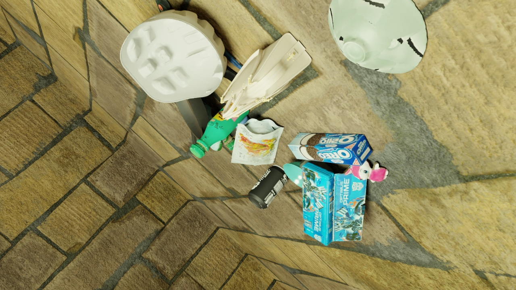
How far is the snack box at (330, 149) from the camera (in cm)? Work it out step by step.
Opposite edges: (288, 147), (372, 150)
Physical span ≈ 21.0 cm
Span in the image = sqrt((372 - 288)^2 + (150 - 147)^2) = 84 px
Focal length ≈ 370 px
Depth = focal length * physical span / span in the image = 370 * 21.0 / 84 = 92.5 cm
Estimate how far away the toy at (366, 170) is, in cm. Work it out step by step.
Opposite edges: (350, 166), (387, 175)
Physical span ≈ 9.3 cm
Span in the image = sqrt((387 - 350)^2 + (175 - 166)^2) = 38 px
Depth = focal length * physical span / span in the image = 370 * 9.3 / 38 = 90.6 cm
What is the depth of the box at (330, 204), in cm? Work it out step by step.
Opposite edges: (326, 169), (326, 245)
Physical span ≈ 20.8 cm
Span in the image = 245 - 169 = 76 px
Depth = focal length * physical span / span in the image = 370 * 20.8 / 76 = 101.3 cm
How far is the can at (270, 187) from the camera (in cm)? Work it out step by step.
Opposite edges: (282, 168), (254, 204)
Physical span ≈ 15.8 cm
Span in the image = sqrt((282 - 254)^2 + (204 - 168)^2) = 46 px
Depth = focal length * physical span / span in the image = 370 * 15.8 / 46 = 127.1 cm
